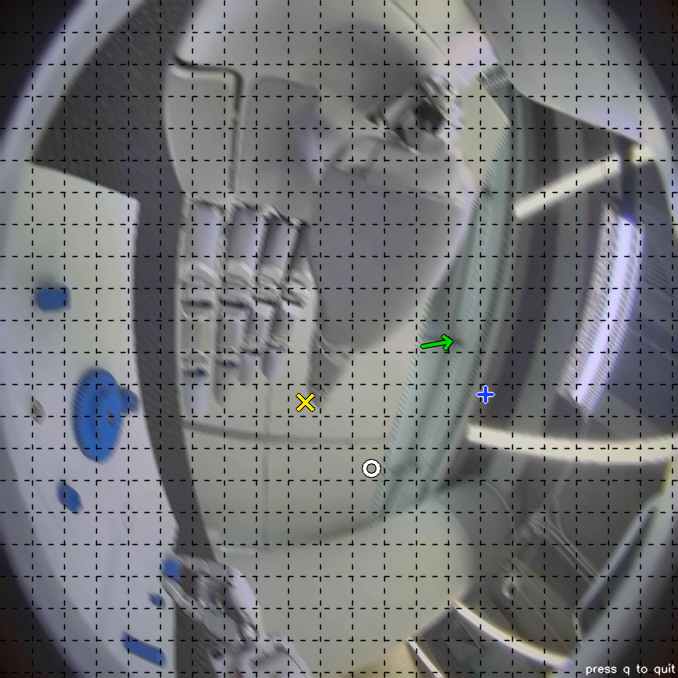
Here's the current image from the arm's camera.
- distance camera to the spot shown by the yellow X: 896 millimetres.
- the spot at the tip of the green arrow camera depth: 1684 millimetres.
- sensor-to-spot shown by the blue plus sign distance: 1271 millimetres.
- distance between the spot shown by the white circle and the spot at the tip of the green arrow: 1204 millimetres.
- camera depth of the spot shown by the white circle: 1115 millimetres.
